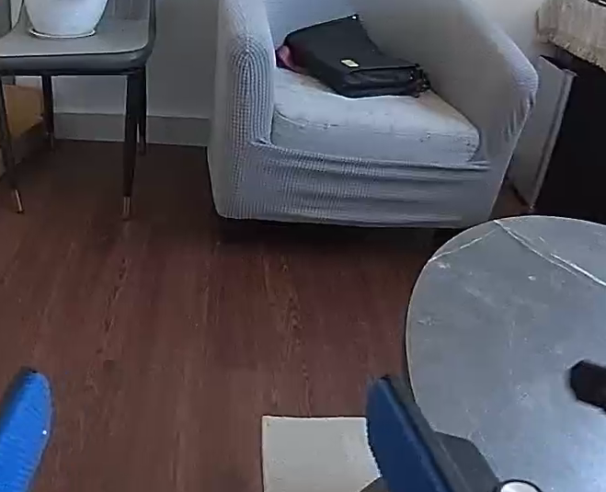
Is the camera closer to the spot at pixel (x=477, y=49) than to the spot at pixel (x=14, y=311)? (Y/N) N.
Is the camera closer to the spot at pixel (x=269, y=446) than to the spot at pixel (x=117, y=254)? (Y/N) Y.
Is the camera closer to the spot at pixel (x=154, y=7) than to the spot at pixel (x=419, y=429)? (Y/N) N.
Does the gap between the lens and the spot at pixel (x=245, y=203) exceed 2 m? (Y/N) N.
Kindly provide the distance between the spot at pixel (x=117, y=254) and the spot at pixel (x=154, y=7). 0.69 m.
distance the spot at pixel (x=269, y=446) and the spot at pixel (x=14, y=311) 0.59 m.
